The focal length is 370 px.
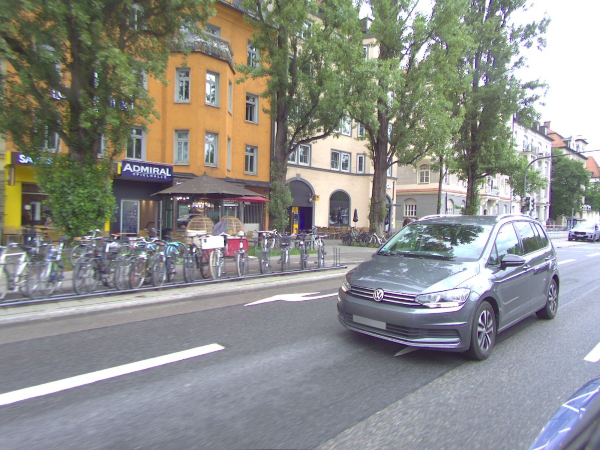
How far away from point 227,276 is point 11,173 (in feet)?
39.1

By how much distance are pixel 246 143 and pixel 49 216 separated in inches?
590

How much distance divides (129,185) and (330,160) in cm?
1587

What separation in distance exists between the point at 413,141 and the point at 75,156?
14.9 m

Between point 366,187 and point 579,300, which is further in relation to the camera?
point 366,187

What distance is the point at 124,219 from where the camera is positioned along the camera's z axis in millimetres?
18990

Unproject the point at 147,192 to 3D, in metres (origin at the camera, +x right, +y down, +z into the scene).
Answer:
(-8.20, -1.68, 19.50)

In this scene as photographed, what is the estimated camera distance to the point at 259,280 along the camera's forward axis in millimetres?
8792

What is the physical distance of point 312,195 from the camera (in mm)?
27983

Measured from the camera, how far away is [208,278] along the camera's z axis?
853 centimetres

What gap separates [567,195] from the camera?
72630 millimetres

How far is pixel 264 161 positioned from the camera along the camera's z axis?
25.1m

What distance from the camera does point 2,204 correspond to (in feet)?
49.9

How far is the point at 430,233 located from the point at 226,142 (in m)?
16.8

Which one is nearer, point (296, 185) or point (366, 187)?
point (296, 185)

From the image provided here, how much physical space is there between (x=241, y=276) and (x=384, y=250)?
4.32m

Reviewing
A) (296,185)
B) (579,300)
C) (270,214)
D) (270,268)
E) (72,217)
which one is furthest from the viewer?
(296,185)

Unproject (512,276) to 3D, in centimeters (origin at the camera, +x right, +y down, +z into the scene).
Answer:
(260, 61, 475)

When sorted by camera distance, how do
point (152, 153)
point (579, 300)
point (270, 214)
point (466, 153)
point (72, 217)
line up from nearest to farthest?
point (579, 300)
point (72, 217)
point (270, 214)
point (152, 153)
point (466, 153)

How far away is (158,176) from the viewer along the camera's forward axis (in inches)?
729

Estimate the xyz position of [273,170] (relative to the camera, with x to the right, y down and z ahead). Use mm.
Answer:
(-1186, -2317, 16369)

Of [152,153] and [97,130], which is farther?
[152,153]

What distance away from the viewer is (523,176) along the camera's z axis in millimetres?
25943
